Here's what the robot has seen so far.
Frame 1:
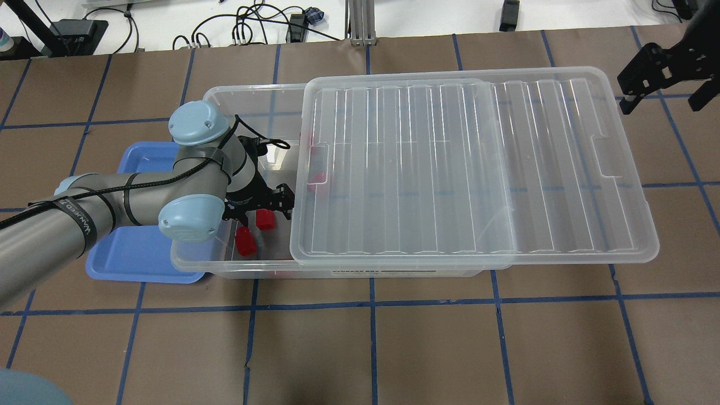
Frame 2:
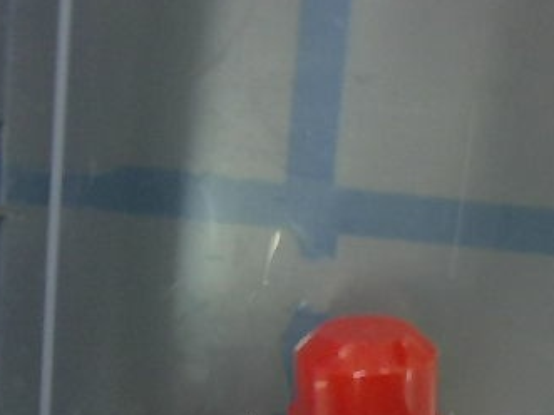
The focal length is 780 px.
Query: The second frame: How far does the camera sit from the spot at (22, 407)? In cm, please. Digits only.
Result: 16.7
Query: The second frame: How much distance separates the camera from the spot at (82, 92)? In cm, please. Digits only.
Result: 15.8
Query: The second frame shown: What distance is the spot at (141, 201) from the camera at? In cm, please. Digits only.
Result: 16.0
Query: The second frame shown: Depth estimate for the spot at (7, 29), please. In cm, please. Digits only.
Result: 15.7
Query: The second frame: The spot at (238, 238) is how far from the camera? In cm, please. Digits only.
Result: 16.0
